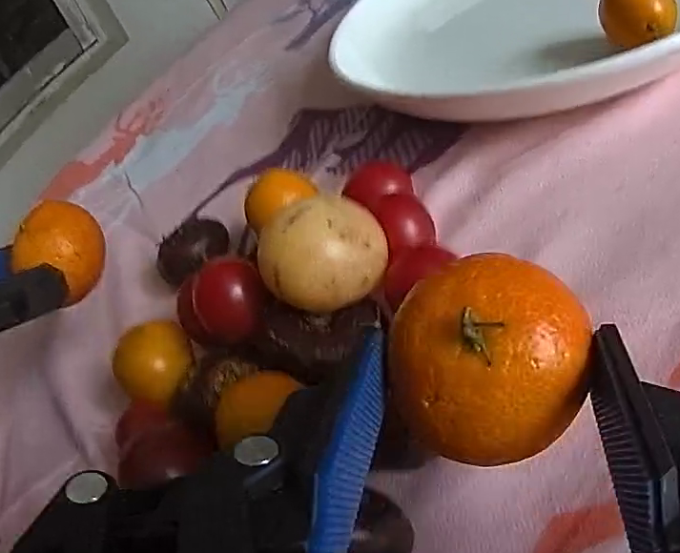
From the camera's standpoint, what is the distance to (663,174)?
18.8 centimetres

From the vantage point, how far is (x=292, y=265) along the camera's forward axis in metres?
0.187

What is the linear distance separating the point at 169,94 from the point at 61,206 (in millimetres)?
334

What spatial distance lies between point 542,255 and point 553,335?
100 mm

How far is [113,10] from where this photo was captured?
4.372 ft

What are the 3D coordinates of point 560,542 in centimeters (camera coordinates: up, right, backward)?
(-6.8, 5.0, -12.8)

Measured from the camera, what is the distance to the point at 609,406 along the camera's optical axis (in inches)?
3.65

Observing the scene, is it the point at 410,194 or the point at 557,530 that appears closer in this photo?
the point at 557,530

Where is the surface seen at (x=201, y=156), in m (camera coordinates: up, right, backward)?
(0.081, -0.101, -0.407)

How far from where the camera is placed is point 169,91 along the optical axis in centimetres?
54.7

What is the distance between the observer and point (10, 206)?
1.200 meters

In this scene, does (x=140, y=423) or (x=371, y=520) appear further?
(x=140, y=423)

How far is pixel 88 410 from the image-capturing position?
0.880ft

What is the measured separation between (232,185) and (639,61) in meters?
0.244

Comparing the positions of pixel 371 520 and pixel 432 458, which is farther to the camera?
pixel 432 458

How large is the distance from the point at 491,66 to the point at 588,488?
227 millimetres

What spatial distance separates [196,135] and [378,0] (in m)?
0.172

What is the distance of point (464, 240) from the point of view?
0.222 m

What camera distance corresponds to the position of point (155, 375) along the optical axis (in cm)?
22.6

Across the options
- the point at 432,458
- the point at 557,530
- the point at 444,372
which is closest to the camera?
the point at 444,372

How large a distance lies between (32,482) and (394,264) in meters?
0.206

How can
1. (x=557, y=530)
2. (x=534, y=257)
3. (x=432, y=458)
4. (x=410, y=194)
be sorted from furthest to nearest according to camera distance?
(x=410, y=194) > (x=534, y=257) > (x=432, y=458) > (x=557, y=530)

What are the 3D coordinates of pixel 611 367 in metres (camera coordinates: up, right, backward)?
(-0.017, 0.047, -0.094)
